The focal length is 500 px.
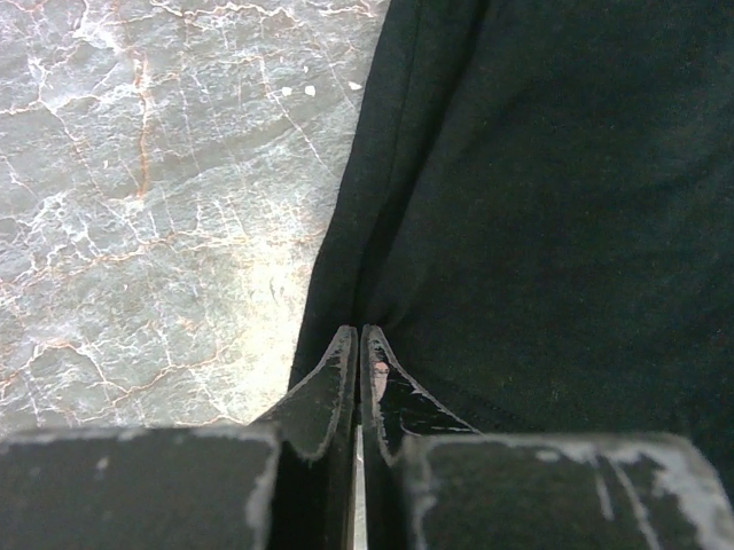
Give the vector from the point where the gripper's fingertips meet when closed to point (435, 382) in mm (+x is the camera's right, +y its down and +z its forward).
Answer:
(23, 14, 2)

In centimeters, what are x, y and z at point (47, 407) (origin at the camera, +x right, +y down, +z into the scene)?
(-10.5, 4.4, 16.2)

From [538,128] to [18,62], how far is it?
160 millimetres

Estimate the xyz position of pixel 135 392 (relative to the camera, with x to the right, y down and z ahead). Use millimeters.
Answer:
(-75, 38, 161)

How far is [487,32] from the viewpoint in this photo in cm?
14.4

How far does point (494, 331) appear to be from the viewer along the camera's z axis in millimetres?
150

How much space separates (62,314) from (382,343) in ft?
0.353

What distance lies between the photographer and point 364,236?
0.151m

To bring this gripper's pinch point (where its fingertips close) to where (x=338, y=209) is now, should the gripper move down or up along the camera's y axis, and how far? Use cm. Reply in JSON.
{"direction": "up", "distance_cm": 3.9}

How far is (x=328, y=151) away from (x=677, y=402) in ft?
0.433

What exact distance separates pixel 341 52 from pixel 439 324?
8.8cm

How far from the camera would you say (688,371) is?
150 mm

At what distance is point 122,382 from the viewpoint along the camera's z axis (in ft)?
0.526

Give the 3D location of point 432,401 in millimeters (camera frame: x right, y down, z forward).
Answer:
(12, 23, 90)

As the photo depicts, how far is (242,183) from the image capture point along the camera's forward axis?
15.4cm

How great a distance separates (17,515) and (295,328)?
0.417 ft

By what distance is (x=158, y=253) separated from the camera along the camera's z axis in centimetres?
15.6

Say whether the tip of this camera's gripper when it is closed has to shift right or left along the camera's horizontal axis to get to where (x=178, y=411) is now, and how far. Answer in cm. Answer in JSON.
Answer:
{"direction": "left", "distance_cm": 5.9}

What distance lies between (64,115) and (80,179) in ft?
0.067

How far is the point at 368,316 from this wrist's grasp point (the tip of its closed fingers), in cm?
0.8

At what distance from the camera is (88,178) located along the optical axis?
155 millimetres

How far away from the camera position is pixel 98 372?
0.526ft
